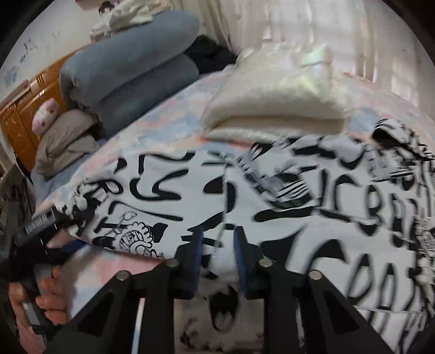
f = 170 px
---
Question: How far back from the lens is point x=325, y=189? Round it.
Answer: 18 centimeters.

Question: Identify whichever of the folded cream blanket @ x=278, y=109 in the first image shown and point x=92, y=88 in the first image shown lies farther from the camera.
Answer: Point x=92, y=88 in the first image shown.

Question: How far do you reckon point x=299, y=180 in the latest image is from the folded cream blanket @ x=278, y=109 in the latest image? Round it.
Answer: 12 centimeters.

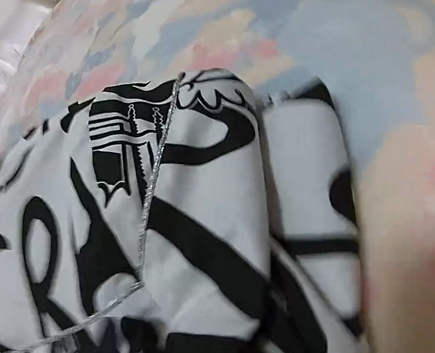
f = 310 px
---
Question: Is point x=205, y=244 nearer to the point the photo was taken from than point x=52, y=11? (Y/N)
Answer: Y.

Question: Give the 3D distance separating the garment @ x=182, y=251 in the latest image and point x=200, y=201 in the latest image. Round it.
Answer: 2 centimeters.

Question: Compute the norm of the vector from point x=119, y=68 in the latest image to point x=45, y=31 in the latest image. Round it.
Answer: 76 centimeters.

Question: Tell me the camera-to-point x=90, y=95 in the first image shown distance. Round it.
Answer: 37 centimeters.

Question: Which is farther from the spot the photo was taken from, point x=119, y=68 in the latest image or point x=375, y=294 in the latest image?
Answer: Point x=119, y=68 in the latest image.

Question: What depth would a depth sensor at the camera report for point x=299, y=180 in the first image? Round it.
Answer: 20 centimeters.

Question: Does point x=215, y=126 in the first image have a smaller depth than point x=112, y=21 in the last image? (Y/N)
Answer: Y.

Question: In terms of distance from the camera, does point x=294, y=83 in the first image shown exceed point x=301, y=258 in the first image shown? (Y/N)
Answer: Y.

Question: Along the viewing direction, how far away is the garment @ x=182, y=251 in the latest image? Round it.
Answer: 11 centimeters.

